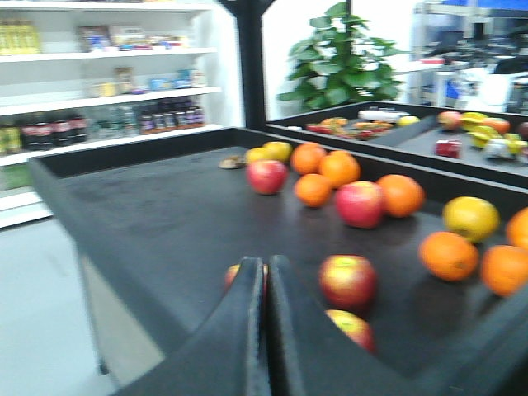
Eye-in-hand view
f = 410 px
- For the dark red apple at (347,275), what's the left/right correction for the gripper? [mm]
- Looks like 112 millimetres right.
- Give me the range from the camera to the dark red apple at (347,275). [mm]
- Its depth is about 528 millimetres.
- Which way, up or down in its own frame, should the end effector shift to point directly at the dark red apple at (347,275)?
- You'd move down.
